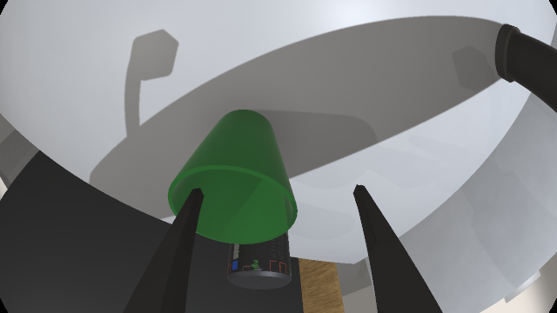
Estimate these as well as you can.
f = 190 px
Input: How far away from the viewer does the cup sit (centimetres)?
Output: 18.1 cm
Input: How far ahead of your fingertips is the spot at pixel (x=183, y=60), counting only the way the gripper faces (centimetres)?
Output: 9.7 cm
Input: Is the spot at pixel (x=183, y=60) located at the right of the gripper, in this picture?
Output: No
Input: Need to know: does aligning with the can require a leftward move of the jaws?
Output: Yes
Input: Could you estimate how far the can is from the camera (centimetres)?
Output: 17.4 cm
